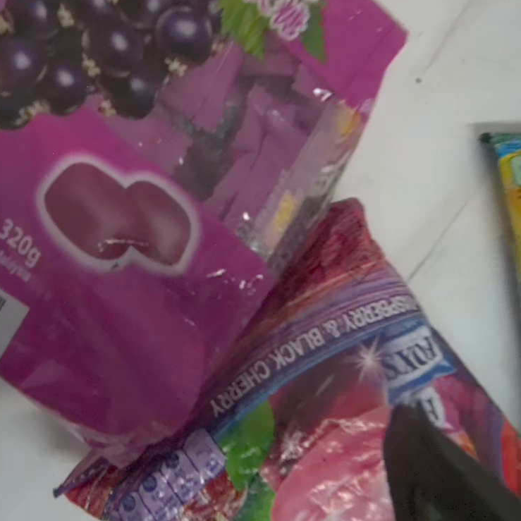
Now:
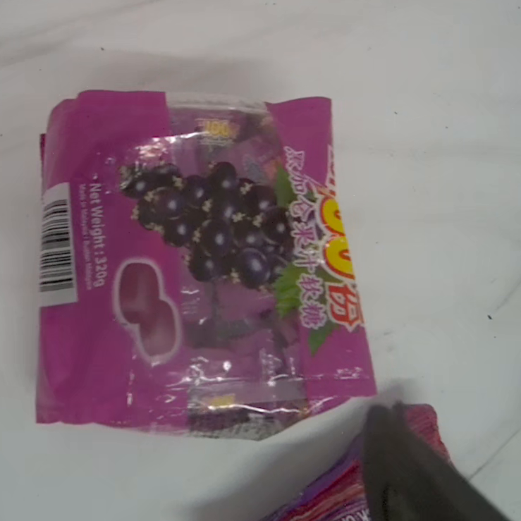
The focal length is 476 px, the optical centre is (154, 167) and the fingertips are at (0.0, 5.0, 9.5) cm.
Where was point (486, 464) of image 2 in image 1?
[428, 256]
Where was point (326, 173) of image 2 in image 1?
out of view
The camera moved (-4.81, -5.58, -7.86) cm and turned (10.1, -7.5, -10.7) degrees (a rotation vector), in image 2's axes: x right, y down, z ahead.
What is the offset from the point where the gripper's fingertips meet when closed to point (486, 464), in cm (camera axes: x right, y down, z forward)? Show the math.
In image 1: (428, 256)
Lens distortion: small, but non-square pixels can throw off triangulation
Estimated depth ≈ 24.5 cm
Right of the camera ≈ 17.2 cm
Down from the camera ≈ 14.4 cm
Offset = (right, down, depth) − fingertips = (17.2, 14.4, 24.5) − (0.0, 5.0, 9.5) = (17.2, 9.4, 15.0) cm
Is that point where the fingertips would close? no
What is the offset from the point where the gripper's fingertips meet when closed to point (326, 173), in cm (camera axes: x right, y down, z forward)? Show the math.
In image 1: out of view, so can't triangulate
Estimated depth ≈ 21.4 cm
Right of the camera = (x − centre x) × depth / focal length = (326 − 154) × 21.4 / 476 = 7.7 cm
Down from the camera = (y − centre y) × depth / focal length = (173 − 167) × 21.4 / 476 = 0.3 cm
Offset = (right, down, depth) − fingertips = (7.7, 0.3, 21.4) − (0.0, 5.0, 9.5) = (7.7, -4.7, 11.9) cm
Is that point where the fingertips would close? no
